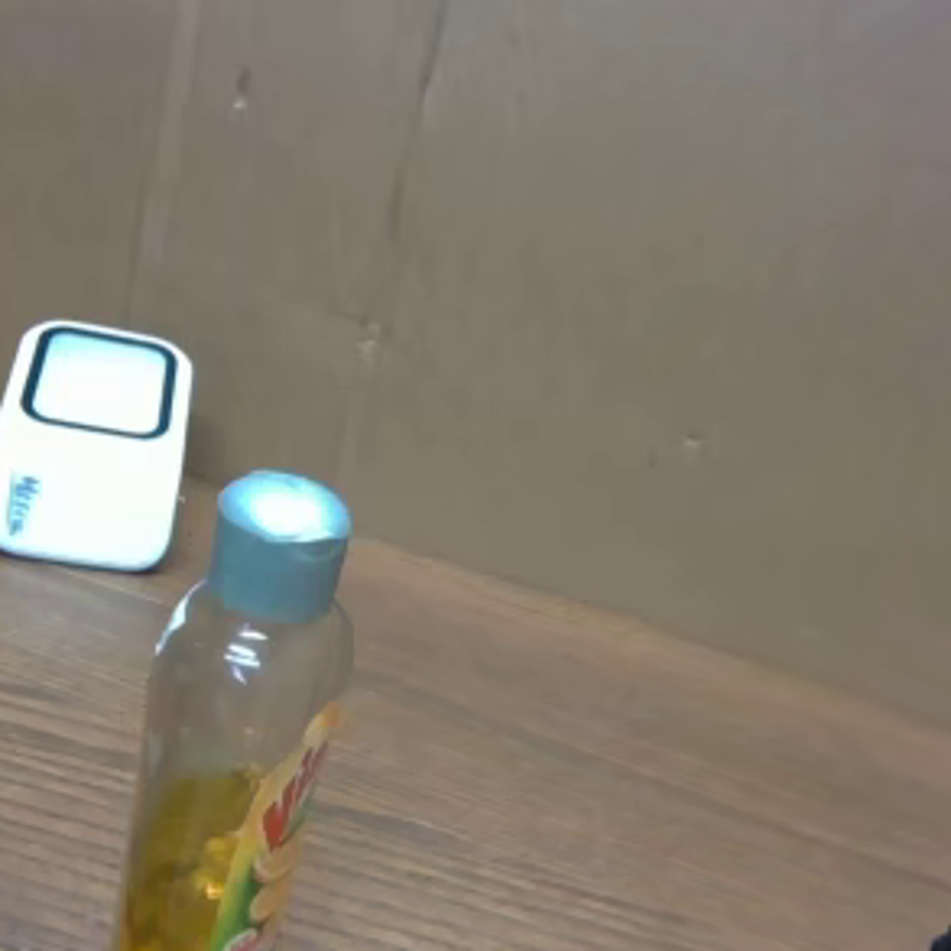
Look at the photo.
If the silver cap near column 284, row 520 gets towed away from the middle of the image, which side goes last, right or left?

right

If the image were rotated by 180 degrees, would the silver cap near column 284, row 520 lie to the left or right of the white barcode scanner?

left

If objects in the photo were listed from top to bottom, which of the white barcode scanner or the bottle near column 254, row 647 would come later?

the bottle

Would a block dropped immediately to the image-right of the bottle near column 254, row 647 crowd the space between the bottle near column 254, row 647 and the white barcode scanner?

no

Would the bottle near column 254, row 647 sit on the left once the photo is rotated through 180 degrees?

no

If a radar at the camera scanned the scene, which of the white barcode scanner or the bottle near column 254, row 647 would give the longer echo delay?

the white barcode scanner

